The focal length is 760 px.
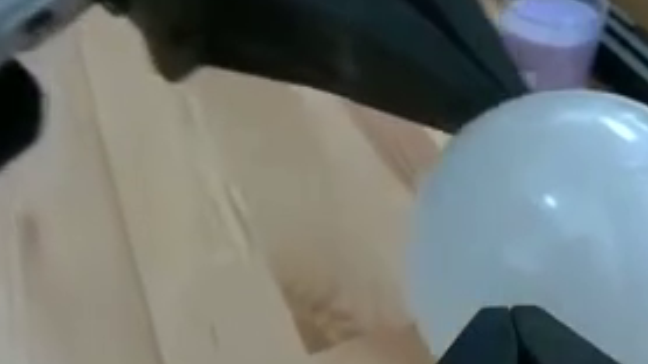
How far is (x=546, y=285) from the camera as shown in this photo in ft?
0.408

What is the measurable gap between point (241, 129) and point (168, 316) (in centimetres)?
11.2

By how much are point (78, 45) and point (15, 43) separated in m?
0.291

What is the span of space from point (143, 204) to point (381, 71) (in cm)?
20.2

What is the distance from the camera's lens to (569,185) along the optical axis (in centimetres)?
12.8

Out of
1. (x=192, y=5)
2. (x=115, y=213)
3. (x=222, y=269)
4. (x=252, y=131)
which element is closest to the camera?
(x=192, y=5)

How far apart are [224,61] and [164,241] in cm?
15.3

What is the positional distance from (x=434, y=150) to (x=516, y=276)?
0.738 ft

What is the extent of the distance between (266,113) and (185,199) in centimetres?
6.7

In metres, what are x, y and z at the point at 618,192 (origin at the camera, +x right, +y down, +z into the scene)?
(0.051, 0.002, 0.126)

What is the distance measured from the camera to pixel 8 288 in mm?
304

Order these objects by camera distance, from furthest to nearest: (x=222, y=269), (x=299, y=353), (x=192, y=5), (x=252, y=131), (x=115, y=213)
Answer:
(x=252, y=131), (x=115, y=213), (x=222, y=269), (x=299, y=353), (x=192, y=5)

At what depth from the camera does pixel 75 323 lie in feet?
0.945

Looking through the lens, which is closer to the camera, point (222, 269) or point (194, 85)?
point (222, 269)

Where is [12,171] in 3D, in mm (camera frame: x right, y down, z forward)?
(-131, -4, 356)

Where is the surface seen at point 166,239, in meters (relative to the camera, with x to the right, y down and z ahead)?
(-0.061, 0.023, 0.317)

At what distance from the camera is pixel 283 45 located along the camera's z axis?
0.164m

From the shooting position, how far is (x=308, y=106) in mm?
380

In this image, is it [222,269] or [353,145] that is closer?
[222,269]

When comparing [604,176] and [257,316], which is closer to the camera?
[604,176]

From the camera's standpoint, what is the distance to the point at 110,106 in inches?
15.40

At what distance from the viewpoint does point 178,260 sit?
308 mm

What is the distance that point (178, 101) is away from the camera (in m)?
0.390
